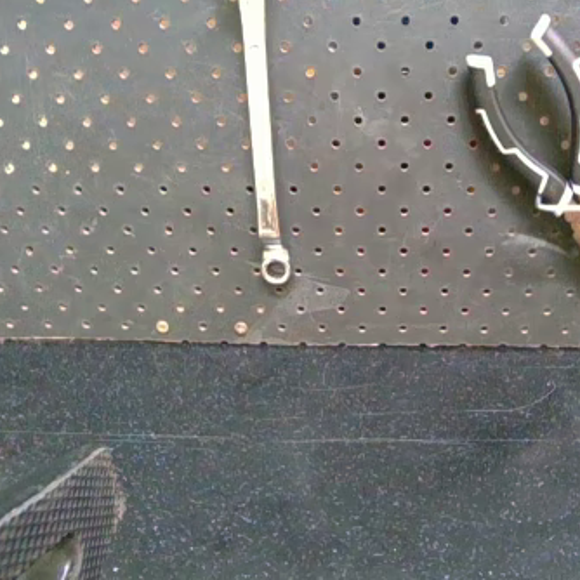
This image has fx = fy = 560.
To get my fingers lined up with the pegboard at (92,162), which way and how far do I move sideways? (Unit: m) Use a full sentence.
Relative to the jaws, the side-to-side position of the pegboard at (92,162) is 0.183 meters left.
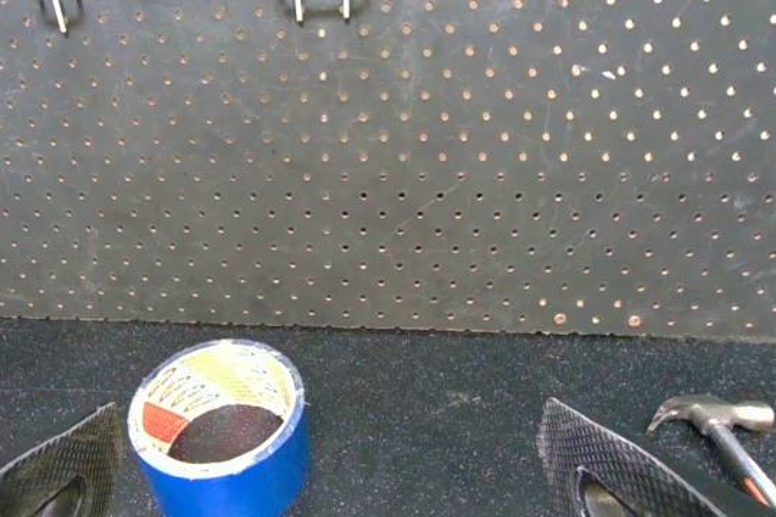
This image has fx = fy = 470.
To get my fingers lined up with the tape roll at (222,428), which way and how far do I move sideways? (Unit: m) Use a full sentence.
Relative to the jaws, the side-to-side position of the tape roll at (222,428) is 0.068 meters left.
